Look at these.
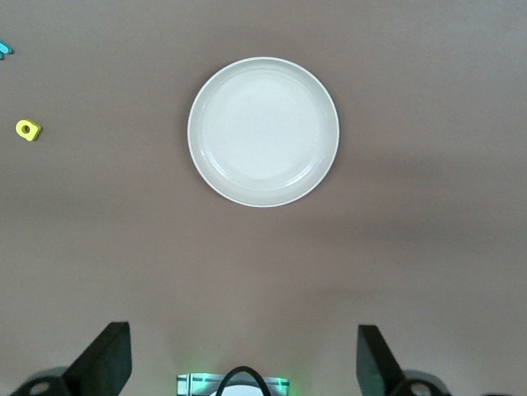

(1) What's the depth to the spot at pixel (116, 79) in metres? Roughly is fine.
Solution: Around 0.50m.
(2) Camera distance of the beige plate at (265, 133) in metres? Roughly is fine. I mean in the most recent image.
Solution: Around 0.52m.
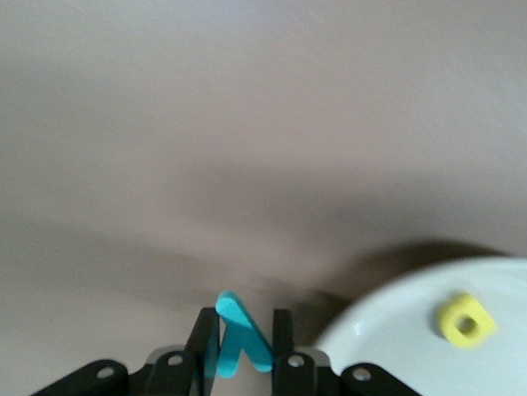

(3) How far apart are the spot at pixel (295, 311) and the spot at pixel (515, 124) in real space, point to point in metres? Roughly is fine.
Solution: Around 0.15m.
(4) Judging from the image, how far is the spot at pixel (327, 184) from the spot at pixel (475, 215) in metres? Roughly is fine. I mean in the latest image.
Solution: Around 0.08m.
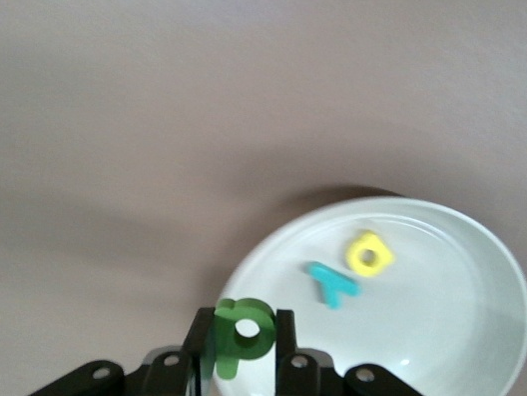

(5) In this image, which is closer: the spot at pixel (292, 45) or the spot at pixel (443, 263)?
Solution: The spot at pixel (292, 45).
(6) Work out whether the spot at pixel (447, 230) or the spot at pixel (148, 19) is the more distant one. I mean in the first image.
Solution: The spot at pixel (447, 230).
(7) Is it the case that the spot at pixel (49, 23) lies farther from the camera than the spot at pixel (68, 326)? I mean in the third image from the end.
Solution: No.
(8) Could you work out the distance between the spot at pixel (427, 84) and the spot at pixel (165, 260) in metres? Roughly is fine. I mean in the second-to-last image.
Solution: Around 0.16m.
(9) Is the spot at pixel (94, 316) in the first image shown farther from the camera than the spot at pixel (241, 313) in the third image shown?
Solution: Yes.
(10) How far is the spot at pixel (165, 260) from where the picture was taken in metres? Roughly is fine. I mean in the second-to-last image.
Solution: Around 0.20m.
